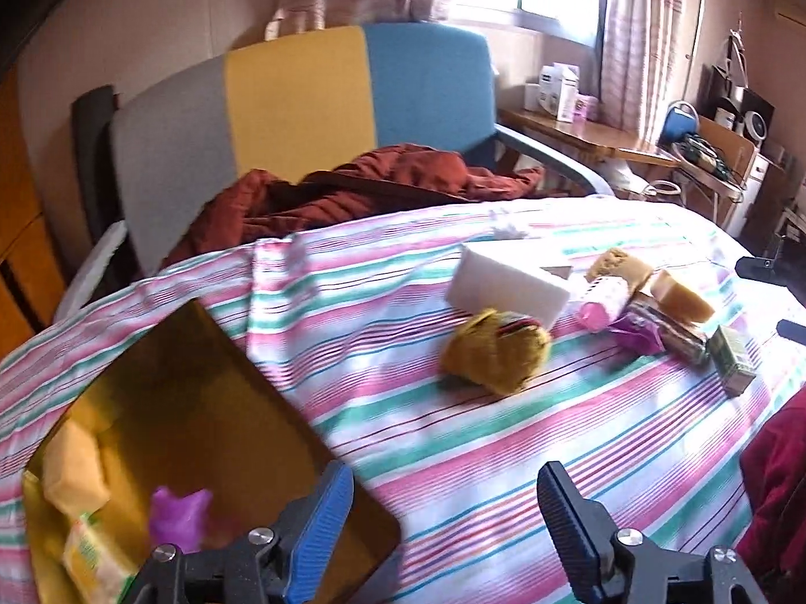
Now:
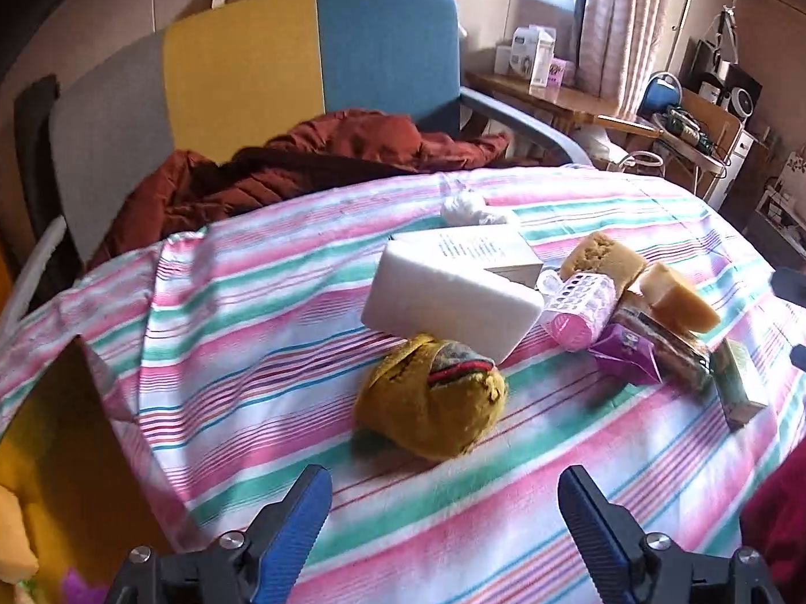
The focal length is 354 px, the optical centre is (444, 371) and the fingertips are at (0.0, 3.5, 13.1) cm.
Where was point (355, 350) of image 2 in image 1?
[437, 324]
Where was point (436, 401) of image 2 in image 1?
[504, 344]
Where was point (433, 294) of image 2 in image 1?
[498, 280]
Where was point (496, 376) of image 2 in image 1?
[543, 330]
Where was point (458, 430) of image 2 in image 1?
[519, 364]
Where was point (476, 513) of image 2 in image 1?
[531, 431]
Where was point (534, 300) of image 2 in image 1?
[567, 288]
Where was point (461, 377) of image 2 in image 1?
[520, 328]
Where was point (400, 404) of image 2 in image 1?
[478, 348]
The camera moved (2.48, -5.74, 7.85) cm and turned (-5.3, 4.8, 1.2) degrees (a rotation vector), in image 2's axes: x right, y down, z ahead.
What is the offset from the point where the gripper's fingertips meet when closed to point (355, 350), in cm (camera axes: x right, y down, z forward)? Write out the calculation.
In image 1: (437, 324)
Lens distortion: small
Without the rotation = (437, 324) rotated by (5.3, -4.8, -1.2) degrees = (405, 290)
Parallax in y = 290 - 350 = -60 px
Pixels from centre = 290 - 371 = -81 px
Depth = (focal length * move down - pixels from centre * move ahead) / parallax = (354 * (-5.74) - (-81) * 7.85) / (-60) = (-2031.96 - (-635.85)) / (-60) = -1396.11 / (-60) = 23.3 cm
Right of the camera = (x - centre x) * depth / focal length = (355 - 444) * 23.3 / 354 = -5.9 cm
Down from the camera = (y - centre y) * depth / focal length = (350 - 371) * 23.3 / 354 = -1.4 cm
From the fingertips = (right, down, depth) - fingertips = (-5.9, -1.4, 23.3) - (0.0, 3.5, 13.1) = (-5.9, -4.9, 10.2) cm
Between the fingers? no
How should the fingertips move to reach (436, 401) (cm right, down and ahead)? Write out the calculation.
In image 1: (504, 344)
Lens distortion: small
Without the rotation = (504, 344) rotated by (5.3, -4.8, -1.2) degrees = (473, 310)
Parallax in y = 310 - 401 = -91 px
Pixels from centre = 310 - 371 = -61 px
Depth = (focal length * move down - pixels from centre * move ahead) / parallax = (354 * (-5.74) - (-61) * 7.85) / (-91) = (-2031.96 - (-478.85)) / (-91) = -1553.11 / (-91) = 17.1 cm
Right of the camera = (x - centre x) * depth / focal length = (436 - 444) * 17.1 / 354 = -0.4 cm
Down from the camera = (y - centre y) * depth / focal length = (401 - 371) * 17.1 / 354 = 1.4 cm
From the fingertips = (right, down, depth) - fingertips = (-0.4, 1.4, 17.1) - (0.0, 3.5, 13.1) = (-0.4, -2.1, 4.0) cm
Between the fingers? no
